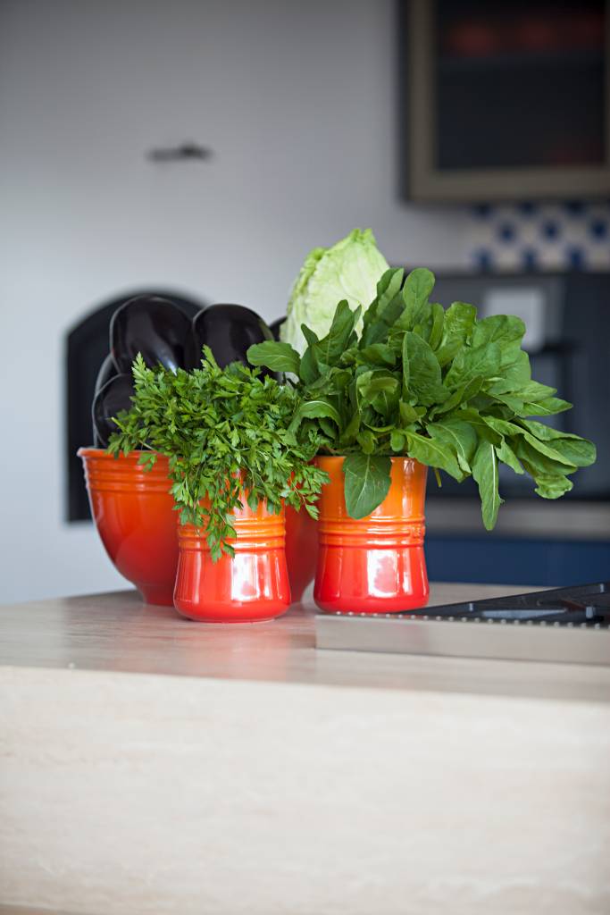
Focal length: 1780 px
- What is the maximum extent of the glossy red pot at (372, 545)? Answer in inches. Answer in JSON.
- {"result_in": 5.8}
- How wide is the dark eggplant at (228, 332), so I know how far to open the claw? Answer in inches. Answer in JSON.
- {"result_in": 3.0}
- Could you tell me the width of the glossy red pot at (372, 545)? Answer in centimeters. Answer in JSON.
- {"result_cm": 9.9}
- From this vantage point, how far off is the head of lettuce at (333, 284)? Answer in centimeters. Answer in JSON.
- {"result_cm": 179.6}
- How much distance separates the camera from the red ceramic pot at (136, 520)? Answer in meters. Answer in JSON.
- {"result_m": 1.782}
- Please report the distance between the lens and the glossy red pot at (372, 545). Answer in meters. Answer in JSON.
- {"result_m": 1.655}
